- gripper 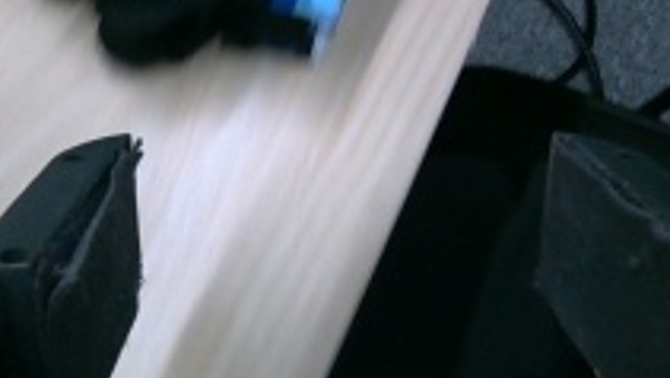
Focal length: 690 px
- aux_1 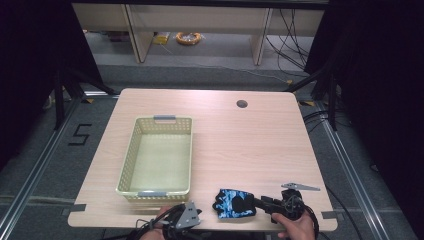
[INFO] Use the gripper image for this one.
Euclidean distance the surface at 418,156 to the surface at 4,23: 3.8 inches.
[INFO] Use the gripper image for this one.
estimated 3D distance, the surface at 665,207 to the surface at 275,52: 3.7 inches.
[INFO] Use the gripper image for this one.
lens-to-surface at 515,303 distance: 9.4 inches.
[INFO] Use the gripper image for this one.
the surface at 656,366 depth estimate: 3.1 inches.
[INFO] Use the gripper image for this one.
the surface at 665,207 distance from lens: 3.1 inches.
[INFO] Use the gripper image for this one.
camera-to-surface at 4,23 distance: 5.9 inches.
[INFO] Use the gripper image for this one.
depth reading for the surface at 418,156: 5.7 inches.
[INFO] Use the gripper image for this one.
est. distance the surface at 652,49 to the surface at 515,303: 28.4 inches.
